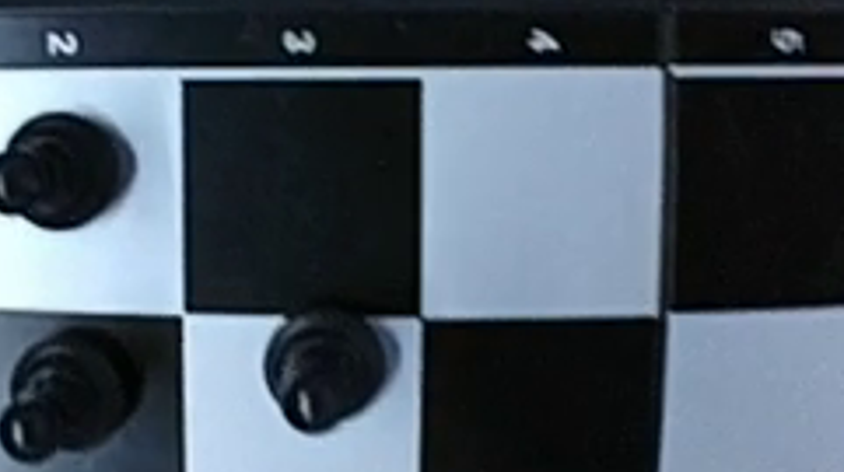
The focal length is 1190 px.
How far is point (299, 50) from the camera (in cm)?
15.4
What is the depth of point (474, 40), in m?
0.152
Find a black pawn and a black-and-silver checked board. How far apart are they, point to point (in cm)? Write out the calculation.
Black pawn: pixel (327, 354), depth ≈ 14.8 cm
Black-and-silver checked board: pixel (761, 281), depth ≈ 14.8 cm
Offset across the image ≈ 5.9 cm
Depth offset = 14.8 - 14.8 = 0.0 cm
Distance = √(offset across the image² + depth offset²) = √(5.9² + 0.0²) = 5.9 cm
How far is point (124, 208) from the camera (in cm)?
15.7
